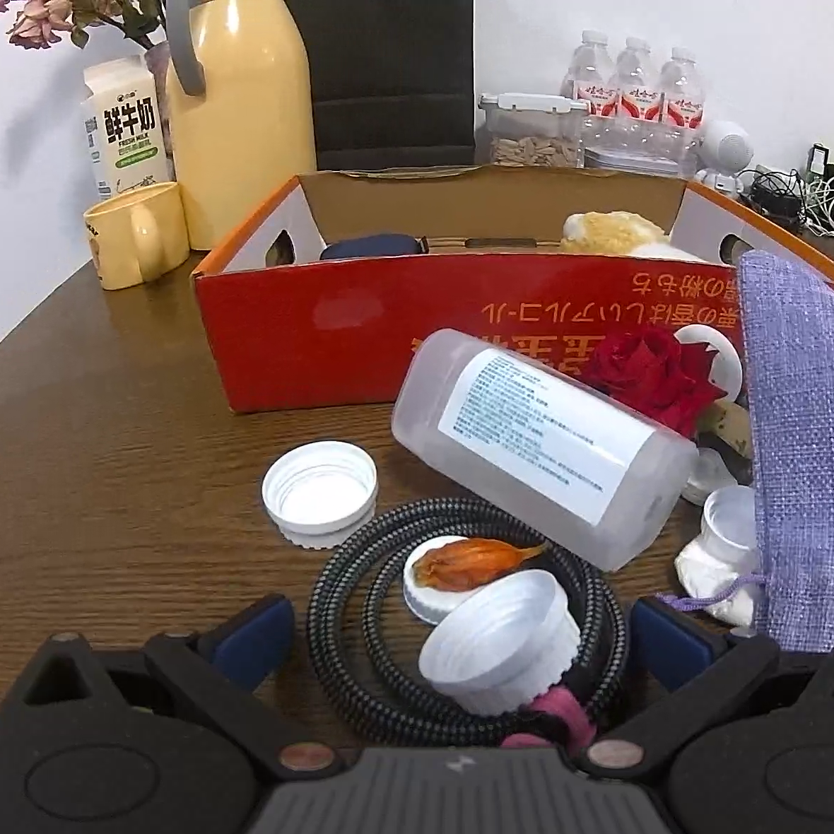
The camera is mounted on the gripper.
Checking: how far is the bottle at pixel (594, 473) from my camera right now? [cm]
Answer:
About 12.9 centimetres.
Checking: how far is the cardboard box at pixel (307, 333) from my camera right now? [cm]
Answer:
About 20.4 centimetres.
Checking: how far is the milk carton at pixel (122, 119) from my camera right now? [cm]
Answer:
About 37.0 centimetres.
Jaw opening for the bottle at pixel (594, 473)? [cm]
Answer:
Maybe 4.0 centimetres.
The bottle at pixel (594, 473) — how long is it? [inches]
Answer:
Somewhere around 3.5 inches.
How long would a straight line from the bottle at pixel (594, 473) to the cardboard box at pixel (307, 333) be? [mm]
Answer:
134 millimetres
